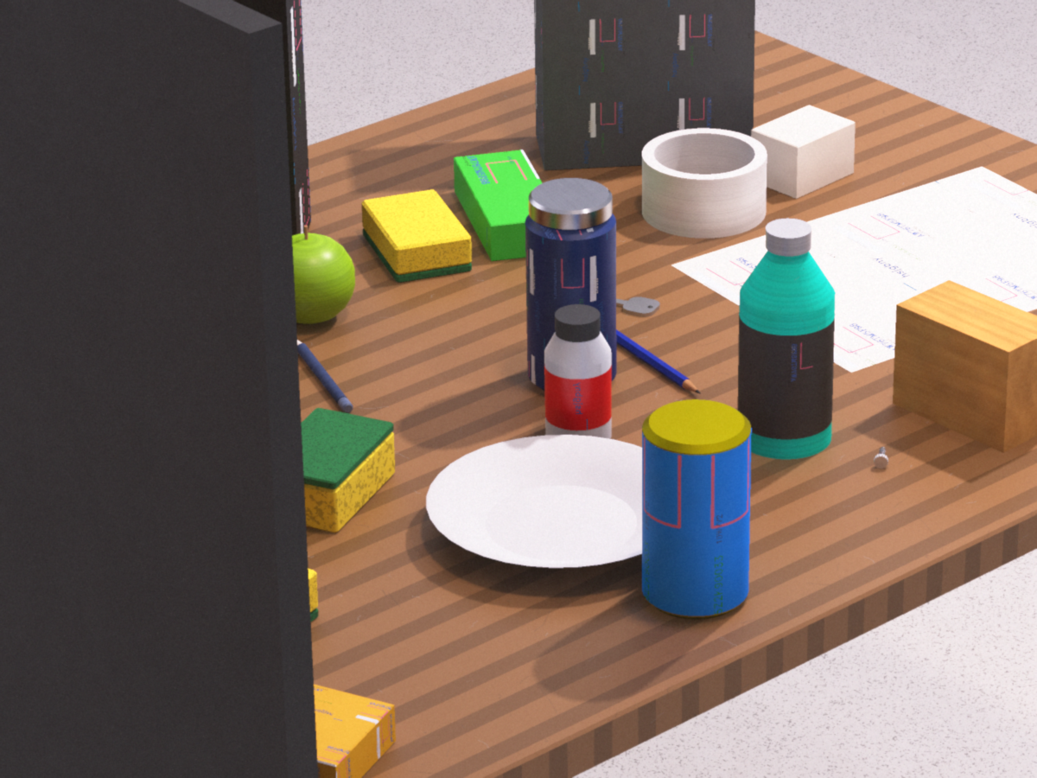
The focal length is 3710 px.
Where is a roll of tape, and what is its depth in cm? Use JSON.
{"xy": [703, 183], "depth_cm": 273.3}
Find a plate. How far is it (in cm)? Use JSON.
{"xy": [543, 501], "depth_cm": 239.7}
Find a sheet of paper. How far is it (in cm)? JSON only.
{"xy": [905, 256], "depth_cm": 272.1}
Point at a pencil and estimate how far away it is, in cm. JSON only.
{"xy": [655, 362], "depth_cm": 256.2}
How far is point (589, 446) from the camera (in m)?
2.432
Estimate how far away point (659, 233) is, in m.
2.762
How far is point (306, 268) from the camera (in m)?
2.600
